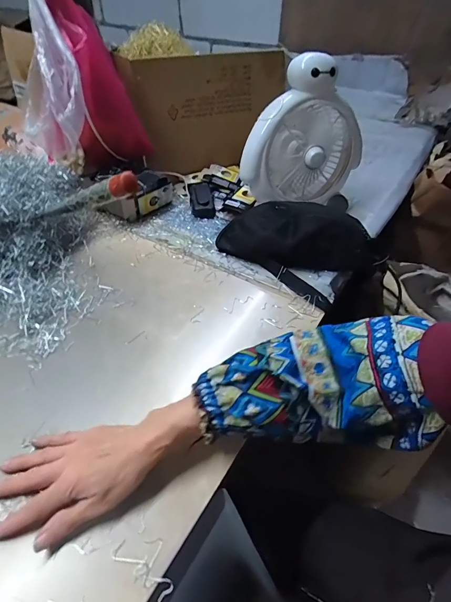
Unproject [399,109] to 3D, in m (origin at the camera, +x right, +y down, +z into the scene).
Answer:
(0.633, -0.698, 1.238)

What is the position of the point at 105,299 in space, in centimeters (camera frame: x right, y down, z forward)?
(-19.1, -0.2, 54.2)

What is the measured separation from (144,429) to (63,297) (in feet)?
0.961

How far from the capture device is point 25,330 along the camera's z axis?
19.16 inches

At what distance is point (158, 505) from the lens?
0.335m

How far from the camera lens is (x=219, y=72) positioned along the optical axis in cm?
70.3

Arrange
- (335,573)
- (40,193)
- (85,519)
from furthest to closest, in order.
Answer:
1. (40,193)
2. (335,573)
3. (85,519)

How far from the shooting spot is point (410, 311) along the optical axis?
0.658 m

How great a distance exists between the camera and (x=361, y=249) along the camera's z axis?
0.557 metres

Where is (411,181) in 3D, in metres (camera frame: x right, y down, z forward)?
(0.495, -0.319, 0.906)

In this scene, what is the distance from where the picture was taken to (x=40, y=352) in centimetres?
46.6

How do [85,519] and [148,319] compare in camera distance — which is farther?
[148,319]

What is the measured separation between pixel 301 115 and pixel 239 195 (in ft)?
0.625

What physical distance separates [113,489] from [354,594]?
362 mm

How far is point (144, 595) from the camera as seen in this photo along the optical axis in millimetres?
290

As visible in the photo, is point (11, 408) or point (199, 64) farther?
point (199, 64)

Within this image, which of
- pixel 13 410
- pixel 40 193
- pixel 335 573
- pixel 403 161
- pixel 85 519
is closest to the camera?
pixel 85 519

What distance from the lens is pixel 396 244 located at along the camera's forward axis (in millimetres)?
973

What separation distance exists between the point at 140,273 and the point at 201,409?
32.8 cm

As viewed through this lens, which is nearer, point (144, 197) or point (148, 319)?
point (148, 319)

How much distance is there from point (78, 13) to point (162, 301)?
491 mm

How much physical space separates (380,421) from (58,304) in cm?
46.4

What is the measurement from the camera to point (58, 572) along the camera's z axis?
0.975ft
